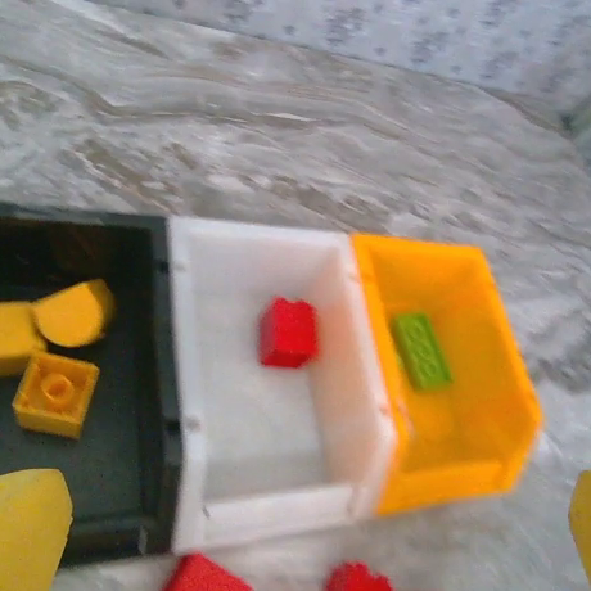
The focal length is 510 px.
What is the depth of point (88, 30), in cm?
43.8
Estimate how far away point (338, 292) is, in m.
0.34
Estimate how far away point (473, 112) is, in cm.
63.5
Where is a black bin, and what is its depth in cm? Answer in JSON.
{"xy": [36, 212], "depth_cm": 26.2}
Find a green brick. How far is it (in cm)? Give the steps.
Position in the image: (422, 350)
Edge pixels: (406, 314), (435, 389)
Size in the image = √((435 − 406)² + (389 − 314)²) = 80 px
True size ≈ 6.7 cm
Depth = focal length × true size / size in the image = 510 × 6.7 / 80 = 42.7 cm
